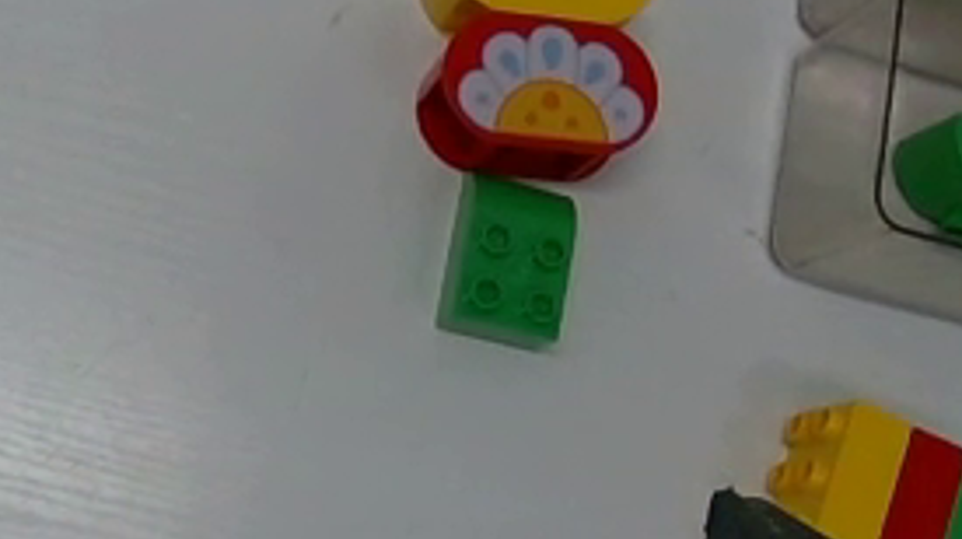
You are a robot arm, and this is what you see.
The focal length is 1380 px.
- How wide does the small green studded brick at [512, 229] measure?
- 33 mm.
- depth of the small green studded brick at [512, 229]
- 386 mm.
